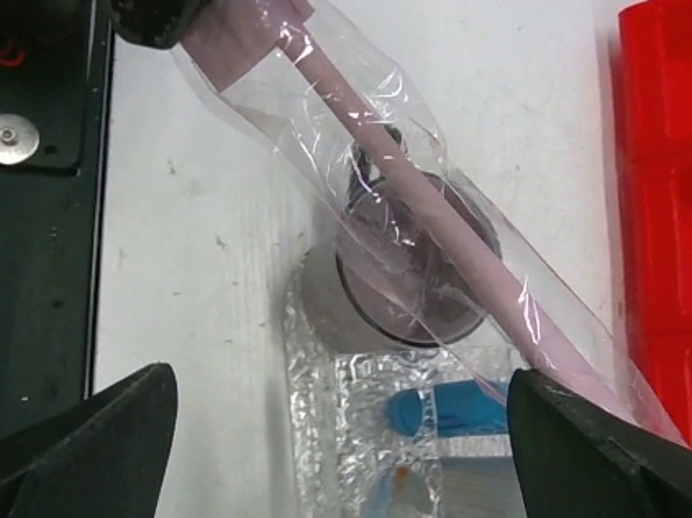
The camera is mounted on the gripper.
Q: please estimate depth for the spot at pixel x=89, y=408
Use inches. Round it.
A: 4 in
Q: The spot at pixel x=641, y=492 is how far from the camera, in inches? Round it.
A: 3 in
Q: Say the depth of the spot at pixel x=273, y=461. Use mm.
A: 362 mm
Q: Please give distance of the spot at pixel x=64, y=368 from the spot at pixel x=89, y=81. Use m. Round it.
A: 0.17 m
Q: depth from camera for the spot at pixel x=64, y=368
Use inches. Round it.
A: 14 in
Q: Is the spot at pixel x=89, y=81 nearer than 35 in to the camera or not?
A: Yes
